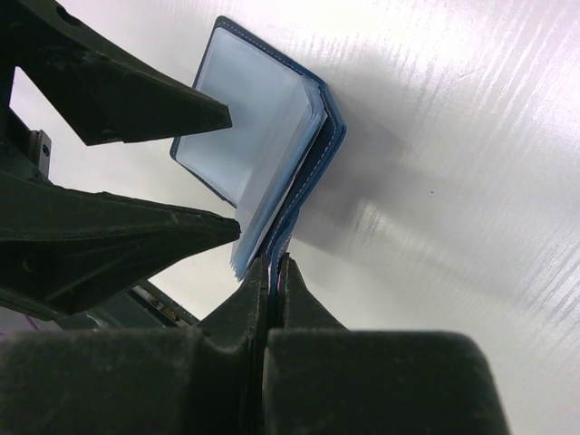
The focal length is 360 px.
the surface at 177,185 distance from lens (centimetres): 27.5
lens-to-surface at 555,301 distance (centimetres): 16.4
the surface at 305,82 depth estimate (centimetres): 18.7
measured depth of the surface at 199,109 (centimetres): 18.2
farther one between the surface at 199,352 and the surface at 10,131: surface at 10,131
camera-to-surface at 33,58 distance (centimetres): 14.1
